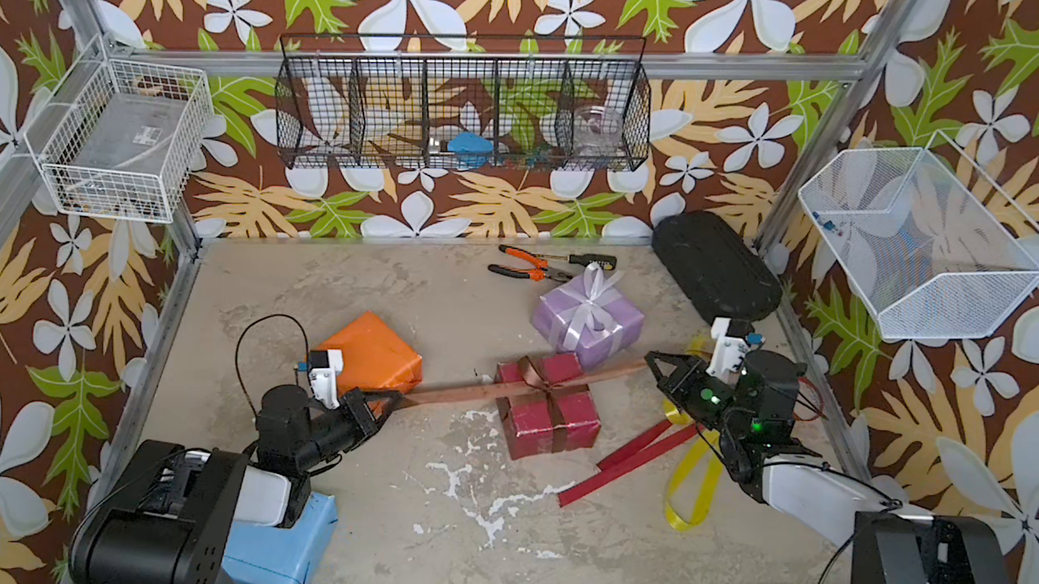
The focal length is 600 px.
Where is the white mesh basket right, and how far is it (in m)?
(937, 251), 0.826 m
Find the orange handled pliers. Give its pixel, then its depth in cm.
(542, 271), 116.1 cm
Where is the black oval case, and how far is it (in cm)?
(731, 283), 108.9 cm
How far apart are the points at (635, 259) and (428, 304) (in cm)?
42.8
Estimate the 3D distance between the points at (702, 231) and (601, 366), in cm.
37.2
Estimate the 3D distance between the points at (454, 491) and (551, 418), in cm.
18.3
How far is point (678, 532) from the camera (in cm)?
86.5
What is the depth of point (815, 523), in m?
0.573
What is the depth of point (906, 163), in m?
0.886
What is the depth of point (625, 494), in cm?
90.7
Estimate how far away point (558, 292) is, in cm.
105.2
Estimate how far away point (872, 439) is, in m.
0.976
